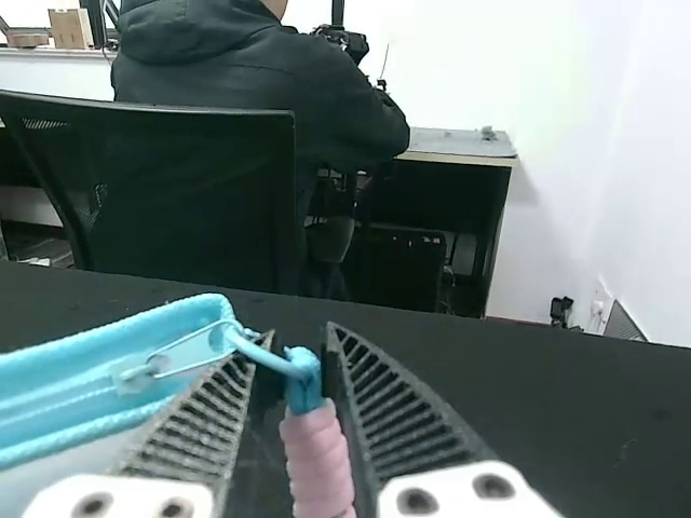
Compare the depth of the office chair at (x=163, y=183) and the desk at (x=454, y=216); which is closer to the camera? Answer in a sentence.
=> Between the office chair at (x=163, y=183) and the desk at (x=454, y=216), the one more in the foreground is the office chair.
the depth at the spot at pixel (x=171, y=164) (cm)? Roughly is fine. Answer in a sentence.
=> The range from the camera to the spot at pixel (x=171, y=164) is 69 centimetres.
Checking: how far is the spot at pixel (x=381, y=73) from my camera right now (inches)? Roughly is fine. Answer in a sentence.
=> The camera is separated from the spot at pixel (x=381, y=73) by 65 inches.
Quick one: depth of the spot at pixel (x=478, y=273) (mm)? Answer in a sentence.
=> Along the camera's viewing axis, the spot at pixel (x=478, y=273) is 1603 millimetres out.
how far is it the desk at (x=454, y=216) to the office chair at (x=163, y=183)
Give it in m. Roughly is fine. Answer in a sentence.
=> In the real scene, the desk at (x=454, y=216) and the office chair at (x=163, y=183) are separated by 1.04 metres, point to point.
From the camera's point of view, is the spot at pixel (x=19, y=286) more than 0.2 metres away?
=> Yes
